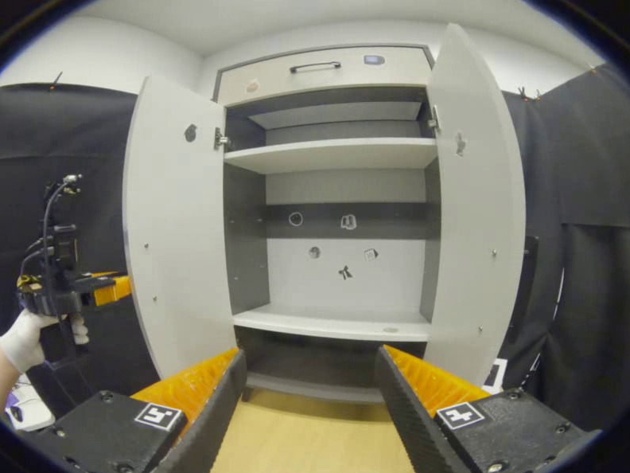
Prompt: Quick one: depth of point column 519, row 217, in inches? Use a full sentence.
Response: Point column 519, row 217 is at a depth of 7.3 in.

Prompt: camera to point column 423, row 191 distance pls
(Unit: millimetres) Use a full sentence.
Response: Along the camera's viewing axis, point column 423, row 191 is 752 mm out.

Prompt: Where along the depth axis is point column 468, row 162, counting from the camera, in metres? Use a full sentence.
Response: The depth of point column 468, row 162 is 0.294 m.

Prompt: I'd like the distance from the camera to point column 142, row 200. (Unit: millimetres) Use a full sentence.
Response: The depth of point column 142, row 200 is 347 mm.

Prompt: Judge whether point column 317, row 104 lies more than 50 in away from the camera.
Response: no

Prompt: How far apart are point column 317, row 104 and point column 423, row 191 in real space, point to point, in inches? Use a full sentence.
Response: Measured point to point, point column 317, row 104 and point column 423, row 191 are 17.2 in apart.

